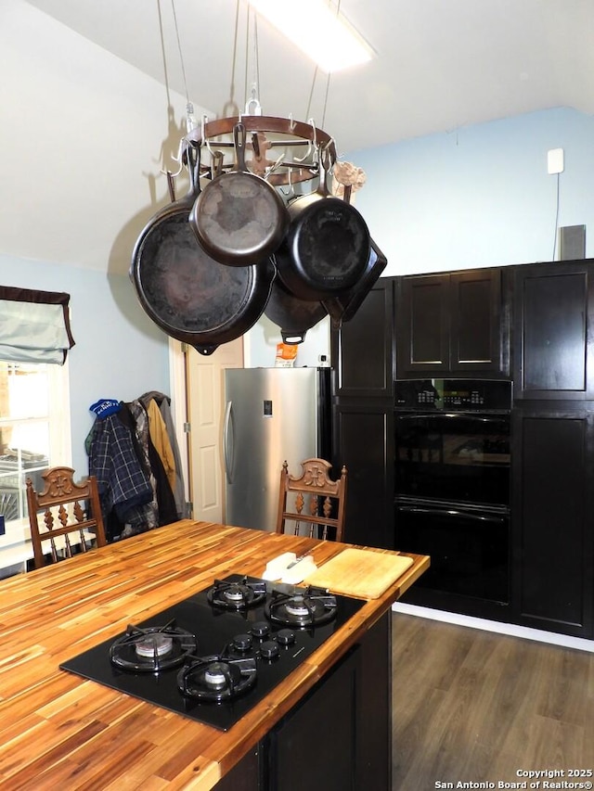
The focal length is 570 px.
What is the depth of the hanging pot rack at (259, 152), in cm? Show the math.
Opposite edges: (182, 142), (336, 158)
True size ≈ 38.5 cm
Apparent size = √((336 - 182)² + (158 - 142)²) = 155 px
Distance from the camera = focal length × true size / apparent size = 570 × 38.5 / 155 = 141.6 cm
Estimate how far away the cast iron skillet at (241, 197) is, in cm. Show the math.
Opposite edges: (239, 122), (242, 267)
True size ≈ 33.3 cm
Apparent size = √((242 - 239)² + (267 - 122)²) = 145 px
Distance from the camera = focal length × true size / apparent size = 570 × 33.3 / 145 = 130.9 cm
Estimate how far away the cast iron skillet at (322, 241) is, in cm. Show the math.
Opposite edges: (323, 194), (323, 303)
True size ≈ 27.6 cm
Apparent size = 303 - 194 = 109 px
Distance from the camera = focal length × true size / apparent size = 570 × 27.6 / 109 = 144.3 cm
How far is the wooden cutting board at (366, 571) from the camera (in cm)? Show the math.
Opposite edges: (306, 582), (413, 559)
True size ≈ 36.5 cm
Apparent size = √((413 - 306)² + (582 - 559)²) = 109 px
Distance from the camera = focal length × true size / apparent size = 570 × 36.5 / 109 = 190.9 cm
